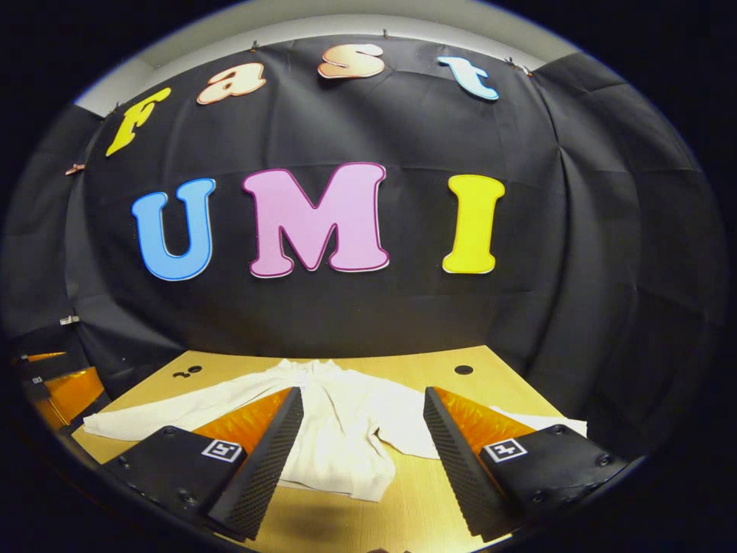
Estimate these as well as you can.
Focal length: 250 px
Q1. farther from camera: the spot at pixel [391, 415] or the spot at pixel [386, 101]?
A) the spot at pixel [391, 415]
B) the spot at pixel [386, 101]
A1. B)

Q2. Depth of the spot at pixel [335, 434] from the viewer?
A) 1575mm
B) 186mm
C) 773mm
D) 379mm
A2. D)

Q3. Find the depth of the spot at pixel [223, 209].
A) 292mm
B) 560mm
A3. B)

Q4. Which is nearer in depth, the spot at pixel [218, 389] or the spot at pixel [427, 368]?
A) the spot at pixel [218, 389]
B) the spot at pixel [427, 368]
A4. A)

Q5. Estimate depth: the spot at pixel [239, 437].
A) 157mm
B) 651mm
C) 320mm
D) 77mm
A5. D)

